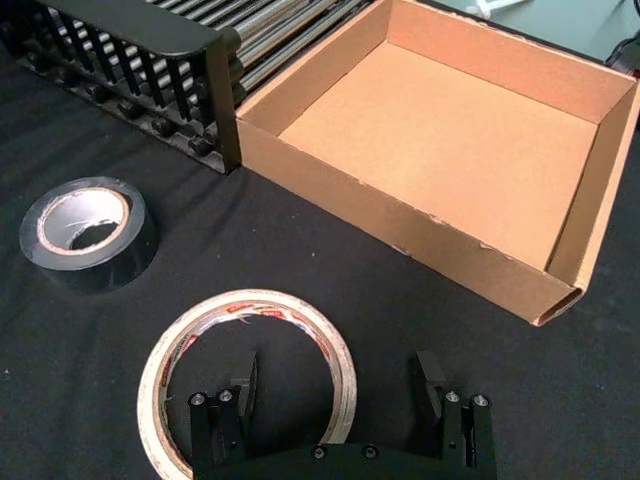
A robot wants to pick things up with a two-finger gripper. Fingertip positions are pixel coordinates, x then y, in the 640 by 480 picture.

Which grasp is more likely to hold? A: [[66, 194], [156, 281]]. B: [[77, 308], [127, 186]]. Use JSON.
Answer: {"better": "A", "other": "blocked"}

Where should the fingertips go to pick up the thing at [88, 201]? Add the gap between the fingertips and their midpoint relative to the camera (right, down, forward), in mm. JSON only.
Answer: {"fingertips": [[9, 252], [184, 235]], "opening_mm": 90, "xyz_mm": [-120, -1, 210]}

